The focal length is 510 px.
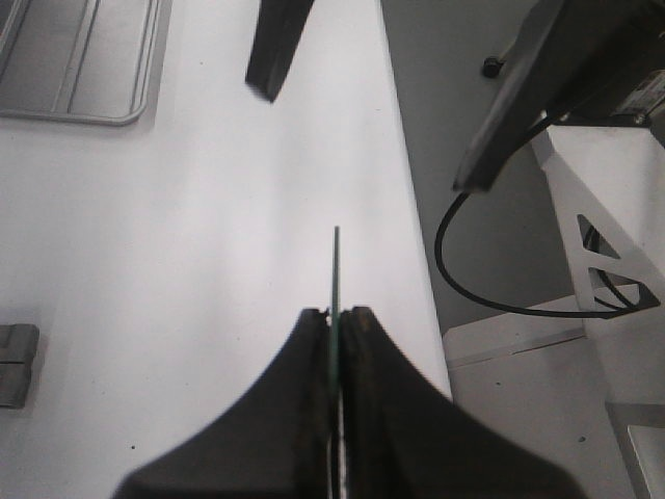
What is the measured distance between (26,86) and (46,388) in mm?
195

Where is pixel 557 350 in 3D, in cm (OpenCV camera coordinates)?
(26.9, 14.9, 61.7)

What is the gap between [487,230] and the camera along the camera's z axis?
56.48 inches

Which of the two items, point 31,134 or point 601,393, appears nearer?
point 31,134

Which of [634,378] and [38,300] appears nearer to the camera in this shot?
[38,300]

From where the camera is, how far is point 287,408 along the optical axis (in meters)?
0.077

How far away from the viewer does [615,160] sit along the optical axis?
0.414 m

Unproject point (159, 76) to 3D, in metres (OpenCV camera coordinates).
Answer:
(-0.122, -0.105, 0.360)

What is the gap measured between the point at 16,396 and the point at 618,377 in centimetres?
53.2

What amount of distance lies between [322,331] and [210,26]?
1.131 ft

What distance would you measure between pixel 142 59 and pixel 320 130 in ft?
0.438

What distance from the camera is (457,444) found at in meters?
0.065

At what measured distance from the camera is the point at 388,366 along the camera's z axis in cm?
9.2

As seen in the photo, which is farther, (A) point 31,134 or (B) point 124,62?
(B) point 124,62

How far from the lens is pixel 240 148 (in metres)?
0.343

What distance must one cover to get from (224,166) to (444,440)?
287mm

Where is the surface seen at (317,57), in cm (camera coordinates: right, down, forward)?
(-1.3, -13.3, 40.2)

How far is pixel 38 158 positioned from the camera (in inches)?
12.15

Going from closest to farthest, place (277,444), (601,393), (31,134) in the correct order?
(277,444) → (31,134) → (601,393)

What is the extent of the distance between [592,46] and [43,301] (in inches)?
10.63

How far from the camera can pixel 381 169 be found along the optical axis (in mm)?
358

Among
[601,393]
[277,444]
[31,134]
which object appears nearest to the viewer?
[277,444]

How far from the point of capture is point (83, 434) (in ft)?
0.789
